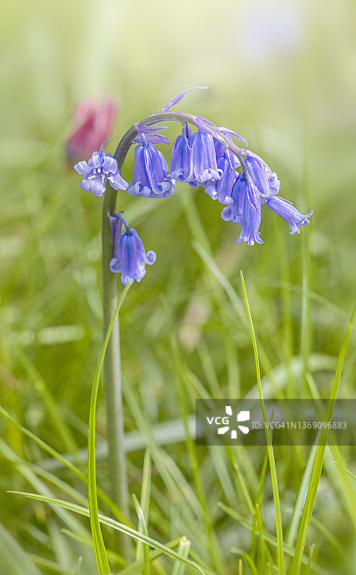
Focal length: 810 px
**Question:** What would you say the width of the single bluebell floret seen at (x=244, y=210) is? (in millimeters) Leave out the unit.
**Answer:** 10

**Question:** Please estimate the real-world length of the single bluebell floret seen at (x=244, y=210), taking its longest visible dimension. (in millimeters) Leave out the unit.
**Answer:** 19

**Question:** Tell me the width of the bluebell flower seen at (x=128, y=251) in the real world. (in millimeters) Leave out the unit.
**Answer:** 11

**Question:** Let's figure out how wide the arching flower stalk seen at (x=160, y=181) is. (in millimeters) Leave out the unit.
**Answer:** 56

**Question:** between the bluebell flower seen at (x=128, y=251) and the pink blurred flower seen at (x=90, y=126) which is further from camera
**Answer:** pink blurred flower

